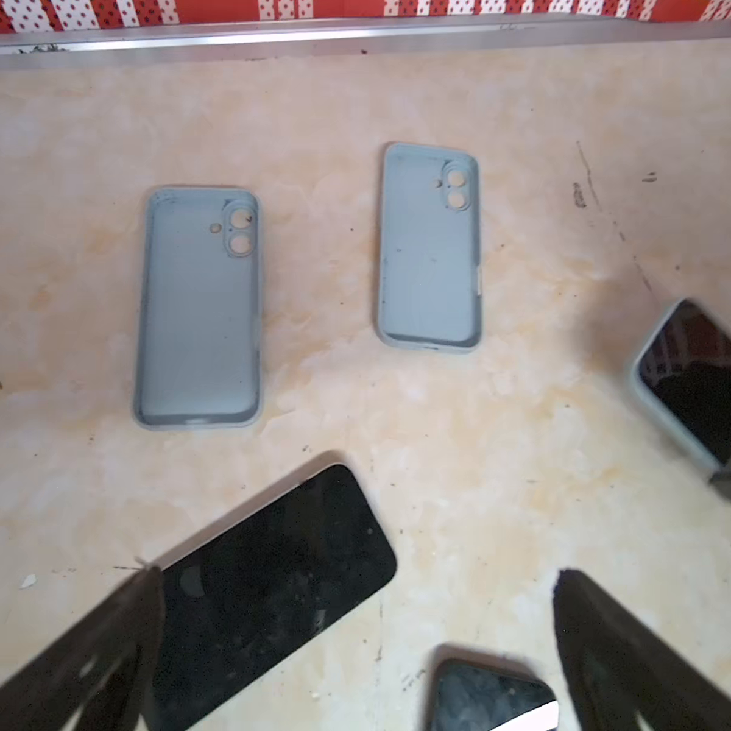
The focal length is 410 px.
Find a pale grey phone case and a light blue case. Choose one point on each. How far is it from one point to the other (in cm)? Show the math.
Pale grey phone case: pixel (197, 382), depth: about 25.1 cm
Light blue case: pixel (429, 267), depth: about 29.6 cm
Offset across the image: about 16.7 cm
Depth offset = 29.6 - 25.1 = 4.5 cm
Distance = sqrt(offset across the image^2 + depth offset^2) = sqrt(16.7^2 + 4.5^2) = 17.3 cm
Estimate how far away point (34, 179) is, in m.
0.269
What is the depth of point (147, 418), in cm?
24.2
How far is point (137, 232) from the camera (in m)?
0.271
